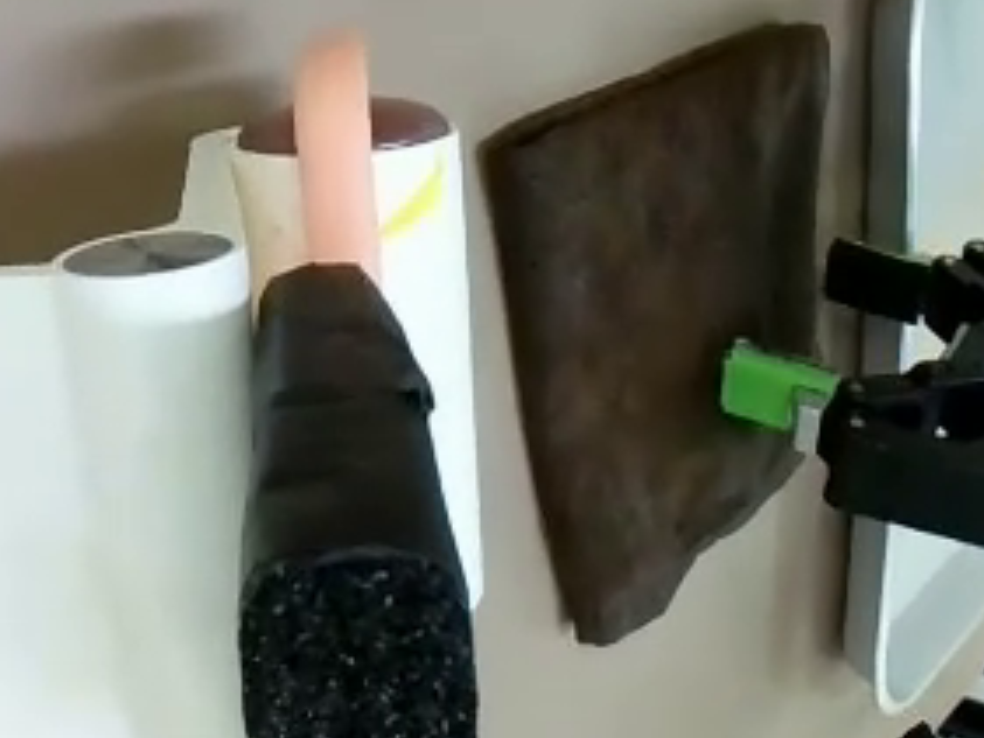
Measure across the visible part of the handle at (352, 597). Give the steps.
True size ≈ 1.9 cm
Opposite edges: (239, 609), (465, 586)
Apparent size = √((465 - 239)² + (609 - 586)²) = 227 px
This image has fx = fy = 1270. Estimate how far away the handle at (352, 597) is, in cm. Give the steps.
Distance = focal length · true size / apparent size = 1270 · 1.9 / 227 = 10.6 cm
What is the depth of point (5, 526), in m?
0.181
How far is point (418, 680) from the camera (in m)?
0.107
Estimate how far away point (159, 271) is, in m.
0.154
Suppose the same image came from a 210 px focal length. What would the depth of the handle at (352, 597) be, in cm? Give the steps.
Distance = focal length · true size / apparent size = 210 · 1.9 / 227 = 1.8 cm
